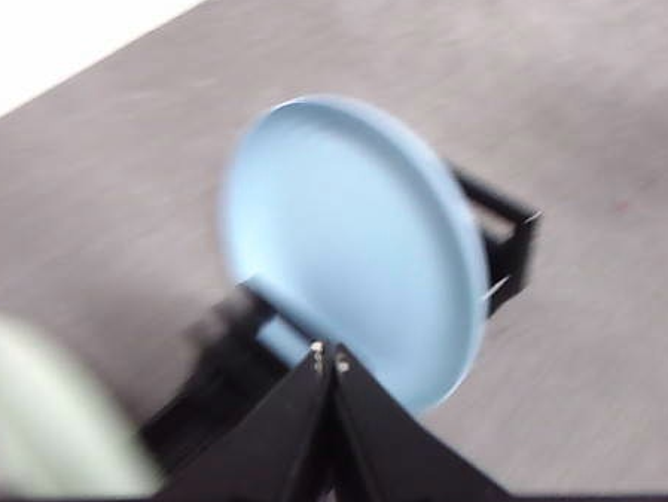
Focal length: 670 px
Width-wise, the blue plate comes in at nineteen centimetres.
